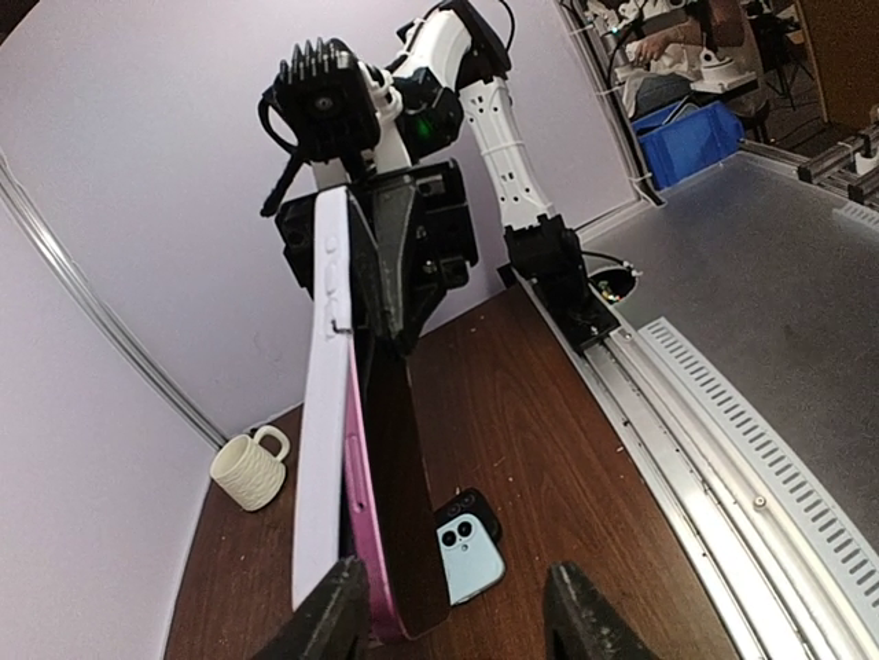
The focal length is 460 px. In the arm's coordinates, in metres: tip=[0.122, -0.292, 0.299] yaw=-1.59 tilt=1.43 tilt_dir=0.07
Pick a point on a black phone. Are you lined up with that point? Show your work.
Black phone: pixel (469, 501)
Where the gripper would land if lowered vertically: below the image
Offset right in the image ≈ -0.137 m
Offset up in the image ≈ 0.248 m
Image right, in the arm's axes = (cos(yaw), sin(yaw)) = (cos(-1.59), sin(-1.59)) = (-0.019, -1.000)
Image up, in the arm's axes = (-sin(yaw), cos(yaw)) = (1.000, -0.019)
Move = offset right · image right + offset up · image up = -0.137 · (-0.019, -1.000) + 0.248 · (1.000, -0.019) = (0.251, 0.132) m
Goal = tip + move = (0.122, -0.292) + (0.251, 0.132) = (0.373, -0.160) m
Distance to move = √(0.251² + 0.132²) = 0.284 m
Lined up (within 0.02 m)? 0.284 ≥ 0.02, so no
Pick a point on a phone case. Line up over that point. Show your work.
Phone case: pixel (474, 564)
Where the gripper would land if lowered vertically: below the image
Offset right in the image ≈ -0.130 m
Offset up in the image ≈ 0.169 m
Image right, in the arm's axes = (cos(yaw), sin(yaw)) = (cos(-1.59), sin(-1.59)) = (-0.019, -1.000)
Image up, in the arm's axes = (-sin(yaw), cos(yaw)) = (1.000, -0.019)
Move = offset right · image right + offset up · image up = -0.130 · (-0.019, -1.000) + 0.169 · (1.000, -0.019) = (0.171, 0.127) m
Goal = tip + move = (0.122, -0.292) + (0.171, 0.127) = (0.293, -0.165) m
Distance to move = √(0.171² + 0.127²) = 0.213 m
Lined up before moving (within 0.02 m)? 0.213 ≥ 0.02, so no
